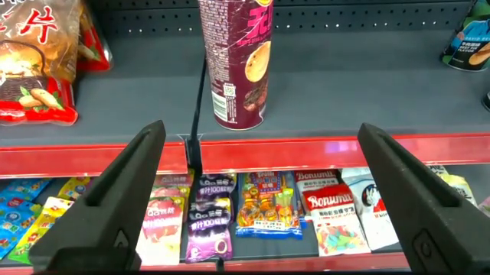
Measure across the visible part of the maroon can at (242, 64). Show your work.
Actual size ≈ 6.3 cm
Opposite edges: (207, 64), (269, 64)
Size in pixels = 269 - 207 = 62 px
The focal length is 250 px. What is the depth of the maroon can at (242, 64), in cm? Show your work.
Depth = focal length · actual size / size in pixels = 250 · 6.3 / 62 = 25.4 cm
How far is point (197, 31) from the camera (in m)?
0.477
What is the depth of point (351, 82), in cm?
37.1
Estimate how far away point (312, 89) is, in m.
0.360
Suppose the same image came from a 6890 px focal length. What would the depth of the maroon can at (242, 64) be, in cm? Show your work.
Depth = focal length · actual size / size in pixels = 6890 · 6.3 / 62 = 700.1 cm
